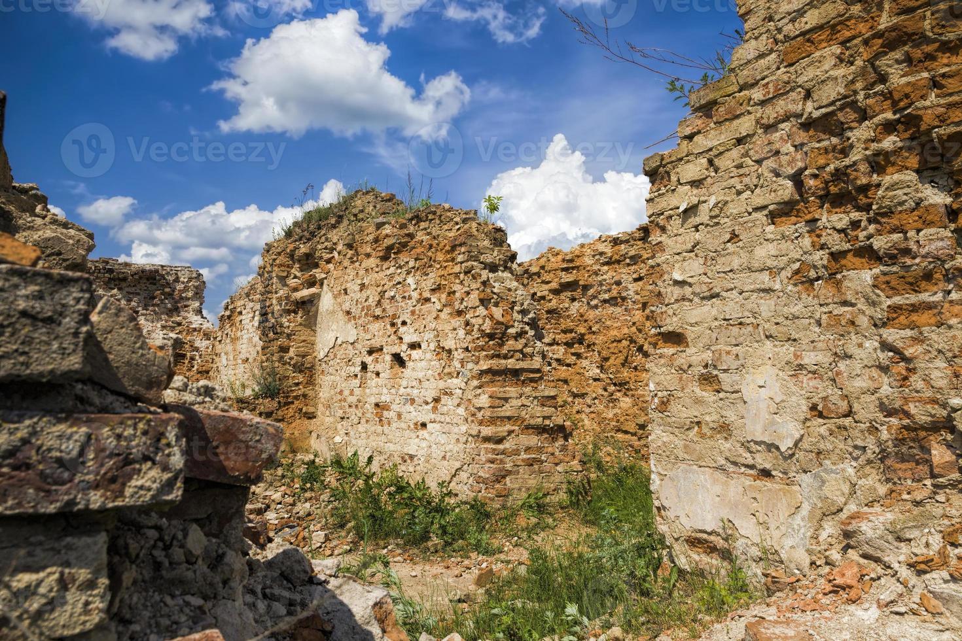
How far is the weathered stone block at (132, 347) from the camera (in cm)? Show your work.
Opposite edges: (90, 313), (162, 399)
Actual size ≈ 35.7 cm
Size in pixels = sqrt((162 - 90)^2 + (399 - 313)^2) = 112 px
Focal length ≈ 620 px
Distance = focal length * actual size / size in pixels = 620 * 35.7 / 112 = 197.6 cm
